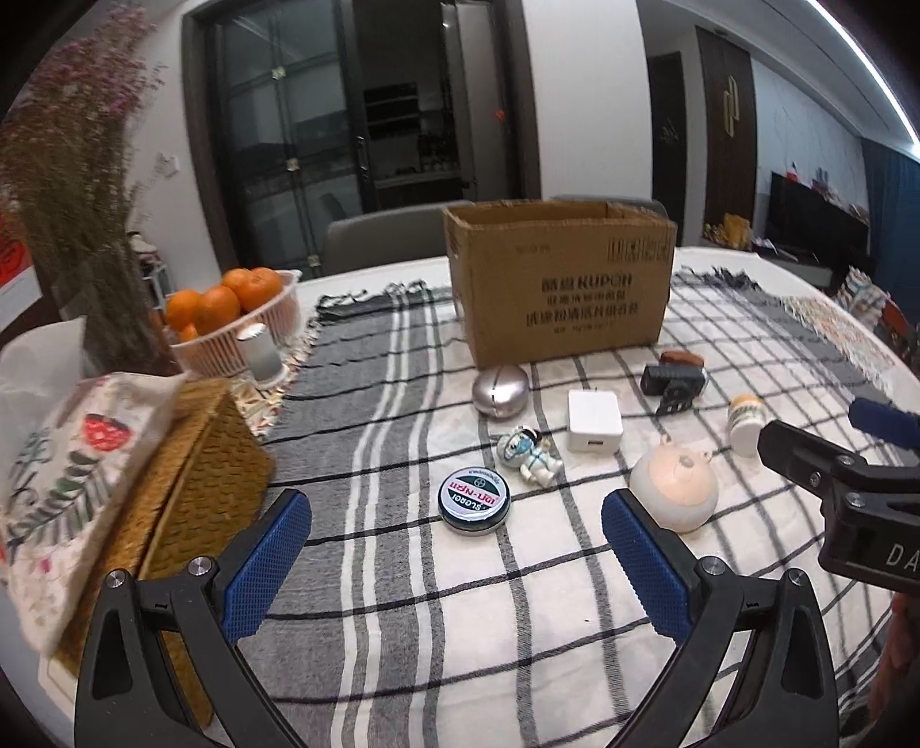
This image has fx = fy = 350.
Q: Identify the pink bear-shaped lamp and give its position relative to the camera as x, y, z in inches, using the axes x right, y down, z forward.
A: 5.6, 2.5, 7.6
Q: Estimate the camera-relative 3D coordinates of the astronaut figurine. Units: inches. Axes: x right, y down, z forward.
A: 2.0, 1.7, 9.8
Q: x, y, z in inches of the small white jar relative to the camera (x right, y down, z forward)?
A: 9.5, 1.1, 8.6
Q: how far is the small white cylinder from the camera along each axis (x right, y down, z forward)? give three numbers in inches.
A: -9.1, -1.8, 14.5
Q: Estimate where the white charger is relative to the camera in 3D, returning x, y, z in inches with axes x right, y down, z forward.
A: 4.3, 0.9, 10.4
